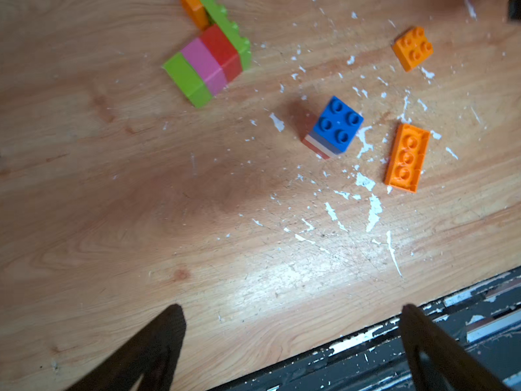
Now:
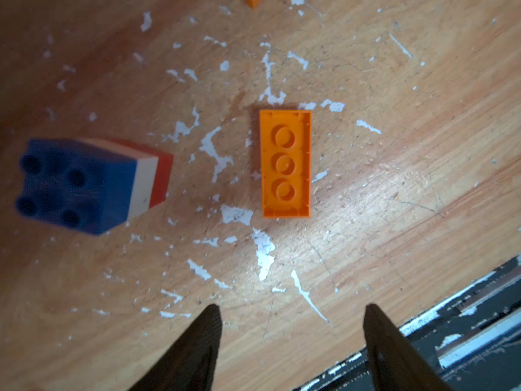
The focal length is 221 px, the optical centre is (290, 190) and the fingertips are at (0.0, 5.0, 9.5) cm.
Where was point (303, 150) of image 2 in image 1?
[419, 153]
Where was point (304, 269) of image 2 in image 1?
[395, 232]
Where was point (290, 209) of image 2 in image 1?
[404, 185]
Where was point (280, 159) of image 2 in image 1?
[405, 154]
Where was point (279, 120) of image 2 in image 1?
[409, 132]
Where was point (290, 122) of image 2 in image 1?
[415, 135]
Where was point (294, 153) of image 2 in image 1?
[414, 152]
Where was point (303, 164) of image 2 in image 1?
[417, 161]
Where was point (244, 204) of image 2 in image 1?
[371, 176]
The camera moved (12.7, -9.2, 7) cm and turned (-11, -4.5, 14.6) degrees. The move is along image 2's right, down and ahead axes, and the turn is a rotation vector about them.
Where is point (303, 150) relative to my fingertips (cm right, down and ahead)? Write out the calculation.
Match in image 1: (419, 153)
Lens distortion: small
Corrected for the turn = (419, 153) rotated by (11, 4.5, -14.6) degrees = (432, 66)
Parallax in x = 432 − 303 = 129 px
Pixels from centre = 432 − 290 = 142 px
Depth = (focal length × move right − pixels from centre × move ahead) / parallax = (221 × 12.7 − 142 × 7) / 129 = (2806.7 − 994) / 129 = 1812.7 / 129 = 14.1 cm
Right of the camera ≈ 0.8 cm
Down from the camera ≈ -2.4 cm
Offset = (right, down, depth) − fingertips = (0.8, -2.4, 14.1) − (0.0, 5.0, 9.5) = (0.8, -7.4, 4.6) cm
Is that point where the fingertips would close? no
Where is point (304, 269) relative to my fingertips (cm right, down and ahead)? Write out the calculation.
Match in image 1: (395, 232)
Lens distortion: small
Corrected for the turn = (395, 232) rotated by (11, 4.5, -14.6) degrees = (418, 159)
Parallax in x = 418 − 304 = 114 px
Pixels from centre = 418 − 290 = 128 px
Depth = (focal length × move right − pixels from centre × move ahead) / parallax = (221 × 12.7 − 128 × 7) / 114 = (2806.7 − 896) / 114 = 1910.7 / 114 = 16.8 cm
Right of the camera ≈ 1.1 cm
Down from the camera ≈ 5.6 cm
Offset = (right, down, depth) − fingertips = (1.1, 5.6, 16.8) − (0.0, 5.0, 9.5) = (1.1, 0.6, 7.3) cm
Is that point where the fingertips would close? no
